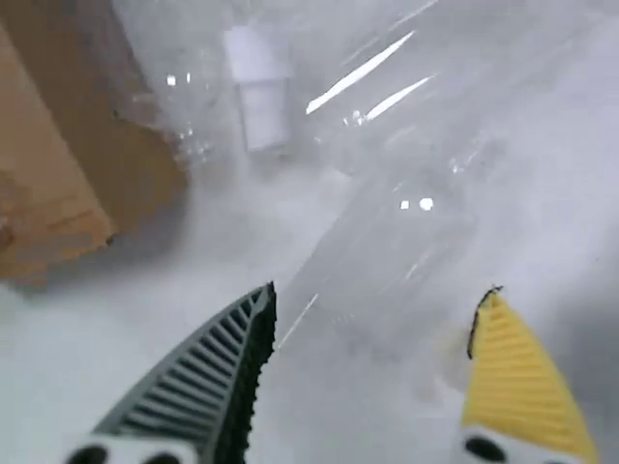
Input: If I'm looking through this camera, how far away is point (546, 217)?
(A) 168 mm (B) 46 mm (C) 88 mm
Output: A
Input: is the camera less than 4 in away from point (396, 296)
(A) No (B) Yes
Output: A
